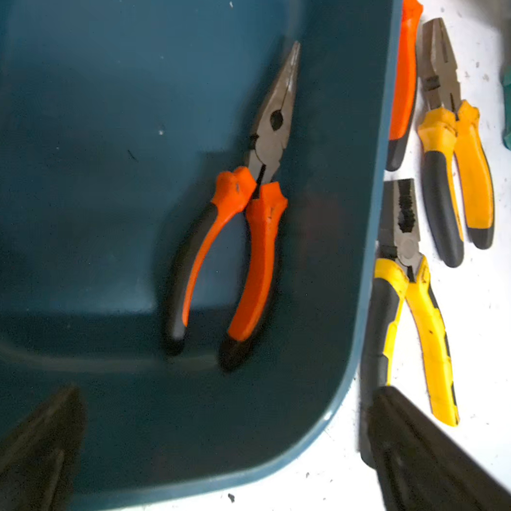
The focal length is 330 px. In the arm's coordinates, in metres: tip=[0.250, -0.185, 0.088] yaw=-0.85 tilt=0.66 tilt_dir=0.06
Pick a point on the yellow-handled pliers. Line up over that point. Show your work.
Yellow-handled pliers: pixel (448, 131)
Where the gripper would land: (171, 339)
Gap right in the image: about 0.187 m
Gap up in the image: about 0.108 m
Image right, in the arm's axes = (cos(yaw), sin(yaw)) = (cos(-0.85), sin(-0.85)) = (0.660, -0.751)
Image up, in the arm's axes = (-sin(yaw), cos(yaw)) = (0.751, 0.660)
Move = gap right * image right + gap up * image up = 0.187 * (0.660, -0.751) + 0.108 * (0.751, 0.660) = (0.205, -0.069) m
Target = tip + move = (0.250, -0.185) + (0.205, -0.069) = (0.455, -0.254) m
Length of the move = sqrt(0.205^2 + (-0.069)^2) = 0.216 m
Already lined up (within 0.02 m)? 0.216 >= 0.02, so no
